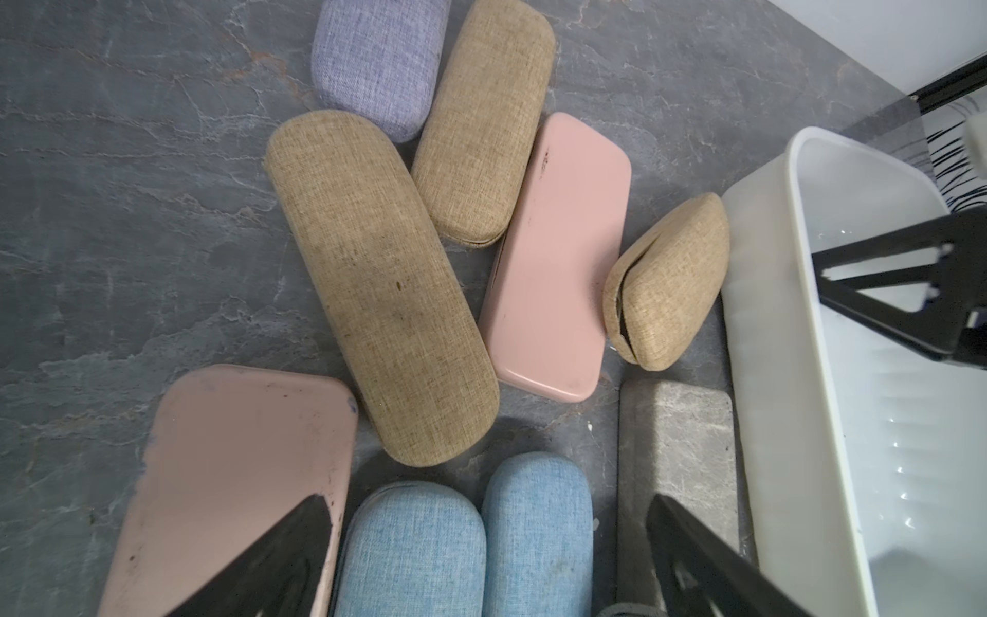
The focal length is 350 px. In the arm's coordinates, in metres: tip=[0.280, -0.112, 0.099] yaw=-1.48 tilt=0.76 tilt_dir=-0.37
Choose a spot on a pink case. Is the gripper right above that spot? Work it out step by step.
Pink case: at (543, 330)
Spot straight below the gripper: (434, 461)
Gap right in the image ≈ 0.056 m
Gap up in the image ≈ 0.057 m
Image right, in the arm's axes = (cos(yaw), sin(yaw)) = (cos(-1.48), sin(-1.48)) = (0.091, -0.996)
Image up, in the arm's axes = (-sin(yaw), cos(yaw)) = (0.996, 0.091)
Move = gap right × image right + gap up × image up = 0.056 × (0.091, -0.996) + 0.057 × (0.996, 0.091) = (0.062, -0.051) m
New position = tip + move = (0.280, -0.112) + (0.062, -0.051) = (0.342, -0.163) m
Distance to move = √(0.062² + (-0.051)²) = 0.080 m
Lined up (within 0.02 m)? 0.080 ≥ 0.02, so no
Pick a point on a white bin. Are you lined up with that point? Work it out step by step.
White bin: at (861, 420)
Spot straight below the gripper: (434, 461)
Gap right in the image ≈ 0.419 m
Gap up in the image ≈ -0.003 m
Image right, in the arm's axes = (cos(yaw), sin(yaw)) = (cos(-1.48), sin(-1.48)) = (0.091, -0.996)
Image up, in the arm's axes = (-sin(yaw), cos(yaw)) = (0.996, 0.091)
Move = gap right × image right + gap up × image up = 0.419 × (0.091, -0.996) + (-0.003) × (0.996, 0.091) = (0.035, -0.418) m
New position = tip + move = (0.280, -0.112) + (0.035, -0.418) = (0.315, -0.530) m
Distance to move = √(0.035² + (-0.418)²) = 0.419 m
Lined up (within 0.02 m)? 0.419 ≥ 0.02, so no
